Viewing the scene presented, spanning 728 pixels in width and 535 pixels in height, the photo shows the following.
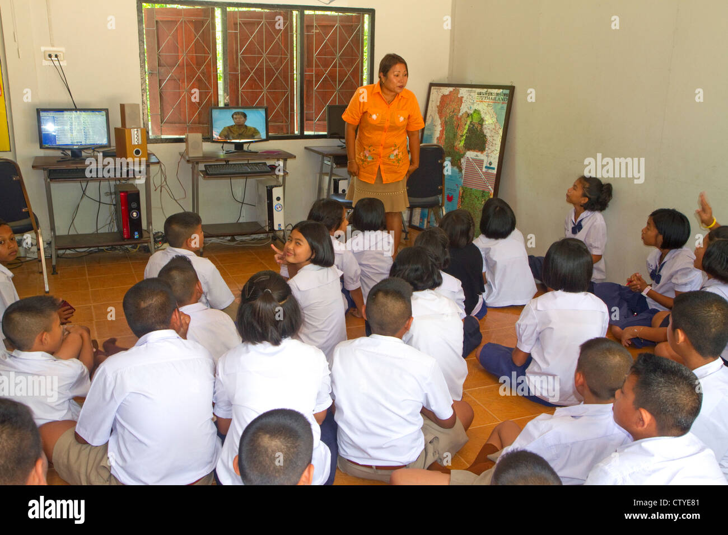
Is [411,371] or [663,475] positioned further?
[411,371]

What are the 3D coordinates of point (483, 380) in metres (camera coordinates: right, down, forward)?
(0.60, 0.58, 3.20)

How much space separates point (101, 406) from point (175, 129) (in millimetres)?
4093

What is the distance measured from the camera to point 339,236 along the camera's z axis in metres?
4.00

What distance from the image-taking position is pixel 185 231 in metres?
3.32

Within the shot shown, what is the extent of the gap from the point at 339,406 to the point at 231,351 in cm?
41

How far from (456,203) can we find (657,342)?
2.67 metres

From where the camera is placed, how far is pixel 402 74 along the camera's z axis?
455 centimetres

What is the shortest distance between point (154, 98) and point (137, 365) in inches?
160

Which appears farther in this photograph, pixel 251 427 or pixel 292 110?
pixel 292 110

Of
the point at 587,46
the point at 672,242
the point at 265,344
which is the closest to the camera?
the point at 265,344

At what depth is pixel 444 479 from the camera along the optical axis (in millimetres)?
1923

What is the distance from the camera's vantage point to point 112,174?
4.86m

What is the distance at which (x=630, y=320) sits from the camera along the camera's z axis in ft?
12.1

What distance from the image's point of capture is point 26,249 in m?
5.09

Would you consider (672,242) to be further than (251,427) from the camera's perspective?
Yes

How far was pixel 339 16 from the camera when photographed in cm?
583

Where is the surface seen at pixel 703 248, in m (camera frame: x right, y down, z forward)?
(1.68, -0.10, 3.12)

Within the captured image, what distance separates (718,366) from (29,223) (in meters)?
4.24

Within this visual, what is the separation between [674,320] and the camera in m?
2.23

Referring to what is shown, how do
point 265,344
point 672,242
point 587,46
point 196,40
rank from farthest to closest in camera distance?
point 196,40 > point 587,46 > point 672,242 > point 265,344

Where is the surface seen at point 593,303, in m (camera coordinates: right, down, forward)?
(1.02, 0.16, 2.79)
